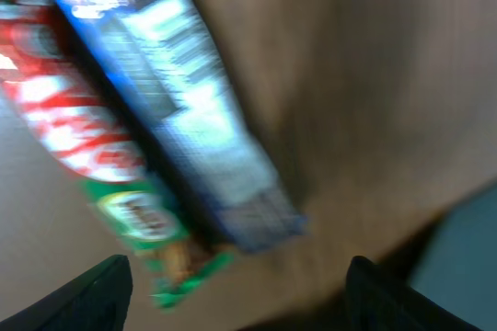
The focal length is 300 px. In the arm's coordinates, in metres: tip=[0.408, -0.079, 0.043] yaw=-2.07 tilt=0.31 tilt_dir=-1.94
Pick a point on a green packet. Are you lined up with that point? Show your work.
Green packet: at (140, 216)
Where the gripper would land: (210, 217)
Error right in the picture ≈ -0.027 m
Error up in the picture ≈ 0.007 m
Picture right, in the arm's axes = (cos(yaw), sin(yaw)) = (cos(-2.07), sin(-2.07)) = (-0.479, -0.878)
Picture up, in the arm's axes = (-sin(yaw), cos(yaw)) = (0.878, -0.479)
Move = error right * picture right + error up * picture up = -0.027 * (-0.479, -0.878) + 0.007 * (0.878, -0.479) = (0.019, 0.020) m
Target = tip + move = (0.408, -0.079) + (0.019, 0.020) = (0.427, -0.059) m
Length of the move = sqrt(0.019^2 + 0.020^2) = 0.028 m
Lined up (within 0.02 m)? 0.028 >= 0.02, so no
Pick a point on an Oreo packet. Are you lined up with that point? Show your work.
Oreo packet: at (146, 42)
Where the gripper would land: (210, 217)
Error right in the picture ≈ -0.018 m
Error up in the picture ≈ 0.066 m
Picture right, in the arm's axes = (cos(yaw), sin(yaw)) = (cos(-2.07), sin(-2.07)) = (-0.479, -0.878)
Picture up, in the arm's axes = (-sin(yaw), cos(yaw)) = (0.878, -0.479)
Move = error right * picture right + error up * picture up = -0.018 * (-0.479, -0.878) + 0.066 * (0.878, -0.479) = (0.067, -0.016) m
Target = tip + move = (0.408, -0.079) + (0.067, -0.016) = (0.475, -0.095) m
Length of the move = sqrt(0.067^2 + (-0.016)^2) = 0.069 m
Lined up (within 0.02 m)? 0.069 >= 0.02, so no
